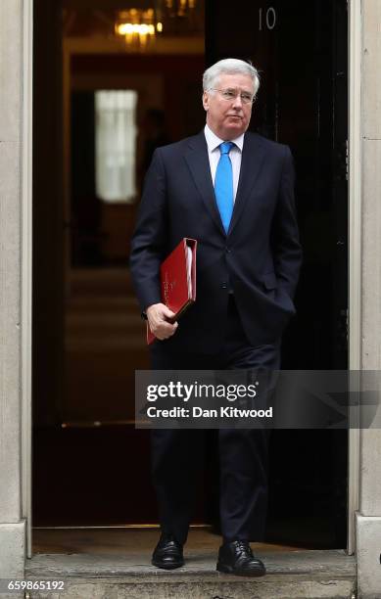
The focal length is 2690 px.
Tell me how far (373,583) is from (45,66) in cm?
955

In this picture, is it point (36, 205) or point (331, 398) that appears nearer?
point (331, 398)

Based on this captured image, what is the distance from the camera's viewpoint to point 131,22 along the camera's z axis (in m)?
35.6

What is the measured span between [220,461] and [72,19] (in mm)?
30297

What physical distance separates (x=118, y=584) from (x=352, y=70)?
233 cm

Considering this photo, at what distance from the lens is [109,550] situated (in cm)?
1189

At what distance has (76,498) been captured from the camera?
14633 mm

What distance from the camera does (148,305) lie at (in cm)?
1036

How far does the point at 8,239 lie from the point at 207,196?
3.00ft

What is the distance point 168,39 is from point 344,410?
2894 cm

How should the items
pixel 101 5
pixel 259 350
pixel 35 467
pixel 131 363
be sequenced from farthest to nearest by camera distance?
pixel 101 5 → pixel 131 363 → pixel 35 467 → pixel 259 350

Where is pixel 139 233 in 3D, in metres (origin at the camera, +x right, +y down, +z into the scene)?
(-0.20, -0.26, 10.58)

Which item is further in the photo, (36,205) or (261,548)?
(36,205)

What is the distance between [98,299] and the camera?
41.6m

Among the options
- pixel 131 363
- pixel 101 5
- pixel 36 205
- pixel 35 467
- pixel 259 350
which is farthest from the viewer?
pixel 101 5

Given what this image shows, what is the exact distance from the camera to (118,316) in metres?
37.0

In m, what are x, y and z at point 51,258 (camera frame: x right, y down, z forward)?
(-1.04, -0.30, 20.05)

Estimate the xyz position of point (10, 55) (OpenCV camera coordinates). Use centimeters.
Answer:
(-73, -98, 1082)

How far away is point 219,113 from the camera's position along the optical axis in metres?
10.4

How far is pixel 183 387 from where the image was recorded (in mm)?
10805

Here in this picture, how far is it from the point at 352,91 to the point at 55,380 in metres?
8.63

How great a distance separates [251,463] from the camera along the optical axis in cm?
1052

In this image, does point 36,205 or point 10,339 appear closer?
point 10,339
